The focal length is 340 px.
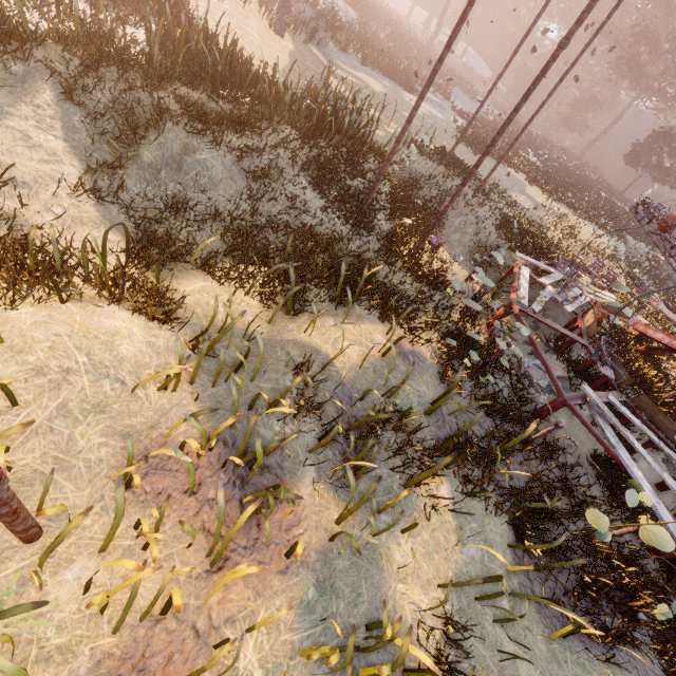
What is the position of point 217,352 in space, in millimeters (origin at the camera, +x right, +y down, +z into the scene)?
(-1962, 231, 5484)

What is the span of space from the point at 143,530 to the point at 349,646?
2.19 metres

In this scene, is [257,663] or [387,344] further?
[387,344]

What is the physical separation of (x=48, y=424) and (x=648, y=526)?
7856mm

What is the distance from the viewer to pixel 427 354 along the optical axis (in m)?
8.27

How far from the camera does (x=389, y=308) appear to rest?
27.0ft

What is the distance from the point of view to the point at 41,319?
426 cm

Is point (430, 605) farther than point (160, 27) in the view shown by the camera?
No

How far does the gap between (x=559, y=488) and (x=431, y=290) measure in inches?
228

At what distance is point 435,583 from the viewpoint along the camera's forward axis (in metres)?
4.80

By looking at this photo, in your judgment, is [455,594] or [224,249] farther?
[224,249]

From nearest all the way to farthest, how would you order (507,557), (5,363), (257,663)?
(257,663) < (5,363) < (507,557)

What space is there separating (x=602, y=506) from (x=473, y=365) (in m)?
3.76

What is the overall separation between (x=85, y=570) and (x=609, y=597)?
7.64m

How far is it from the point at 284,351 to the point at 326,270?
2.70 meters

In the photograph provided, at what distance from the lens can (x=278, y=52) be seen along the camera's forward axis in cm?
1577

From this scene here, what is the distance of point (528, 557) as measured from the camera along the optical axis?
19.7ft

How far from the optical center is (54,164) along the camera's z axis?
20.7 ft

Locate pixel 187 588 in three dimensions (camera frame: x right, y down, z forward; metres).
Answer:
(-1.57, 2.62, 3.53)

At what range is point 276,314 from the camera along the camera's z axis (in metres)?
7.14

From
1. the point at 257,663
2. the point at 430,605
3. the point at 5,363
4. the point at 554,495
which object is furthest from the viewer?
the point at 554,495

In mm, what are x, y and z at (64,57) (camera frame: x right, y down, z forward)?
(-5642, -5795, 6984)

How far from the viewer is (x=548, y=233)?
61.0 feet
